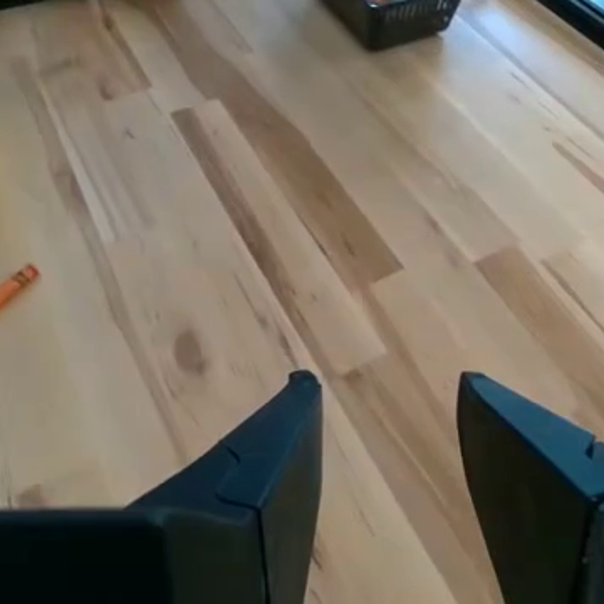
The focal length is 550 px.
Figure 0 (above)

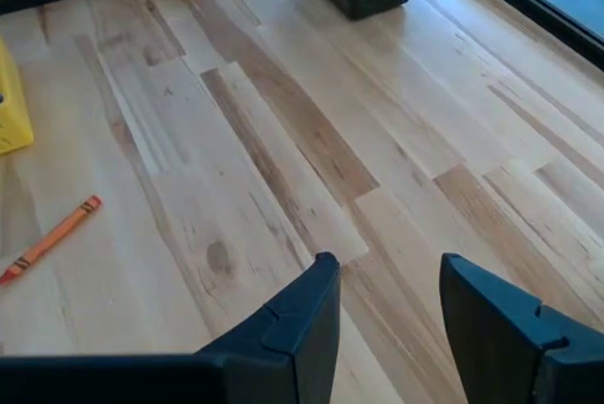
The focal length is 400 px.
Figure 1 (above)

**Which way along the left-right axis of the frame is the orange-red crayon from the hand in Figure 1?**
Left.

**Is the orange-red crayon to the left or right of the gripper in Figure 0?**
Left.

